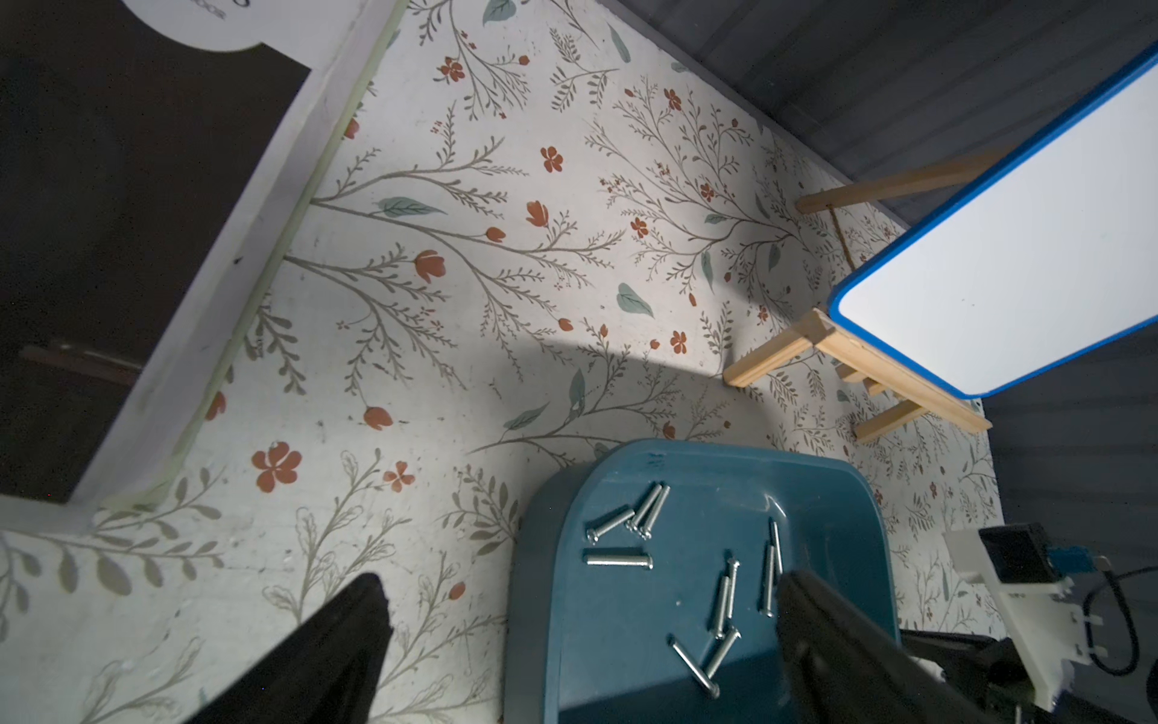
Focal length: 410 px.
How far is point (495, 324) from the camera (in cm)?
21.3
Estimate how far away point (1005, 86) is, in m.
0.39
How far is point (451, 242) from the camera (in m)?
0.21
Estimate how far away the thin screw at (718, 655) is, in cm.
23.1
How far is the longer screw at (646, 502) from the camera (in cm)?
23.2
